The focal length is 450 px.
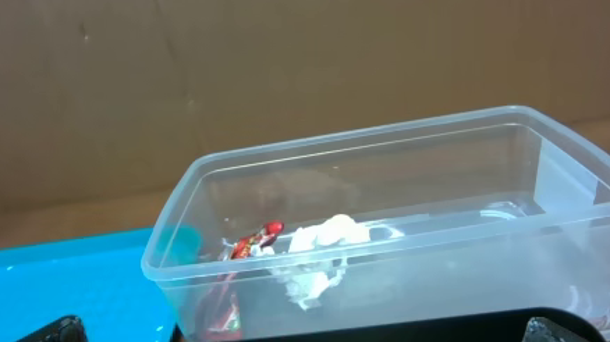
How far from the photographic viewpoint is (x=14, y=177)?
0.647 meters

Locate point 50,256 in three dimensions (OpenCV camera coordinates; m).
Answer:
(-0.292, 0.098, 0.513)

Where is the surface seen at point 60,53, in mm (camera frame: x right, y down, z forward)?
(-310, -150, 571)

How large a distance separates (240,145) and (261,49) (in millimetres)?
136

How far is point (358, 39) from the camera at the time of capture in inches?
22.49

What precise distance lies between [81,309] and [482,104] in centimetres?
53.6

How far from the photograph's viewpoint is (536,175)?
0.395m

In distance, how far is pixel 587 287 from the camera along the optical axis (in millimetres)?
294

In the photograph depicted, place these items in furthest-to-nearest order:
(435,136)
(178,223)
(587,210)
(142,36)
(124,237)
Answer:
(142,36)
(124,237)
(435,136)
(178,223)
(587,210)

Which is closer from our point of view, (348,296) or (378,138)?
(348,296)

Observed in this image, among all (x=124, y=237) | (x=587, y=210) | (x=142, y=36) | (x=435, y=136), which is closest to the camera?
(x=587, y=210)

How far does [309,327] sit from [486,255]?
0.413 ft

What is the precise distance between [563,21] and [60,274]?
0.665 meters

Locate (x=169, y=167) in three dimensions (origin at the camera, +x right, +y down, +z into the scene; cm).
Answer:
(-19.4, -0.5, 64.4)

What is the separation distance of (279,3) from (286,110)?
0.136 m

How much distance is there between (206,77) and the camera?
1.929 ft

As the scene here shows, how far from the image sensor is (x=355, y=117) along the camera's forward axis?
61.6cm

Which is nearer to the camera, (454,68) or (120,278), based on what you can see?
(120,278)

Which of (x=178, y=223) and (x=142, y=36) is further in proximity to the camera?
(x=142, y=36)

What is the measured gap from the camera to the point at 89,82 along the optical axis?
1.927 ft

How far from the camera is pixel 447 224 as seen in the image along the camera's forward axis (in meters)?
0.441

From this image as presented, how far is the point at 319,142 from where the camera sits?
1.426 ft

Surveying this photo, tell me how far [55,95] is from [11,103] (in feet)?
0.203
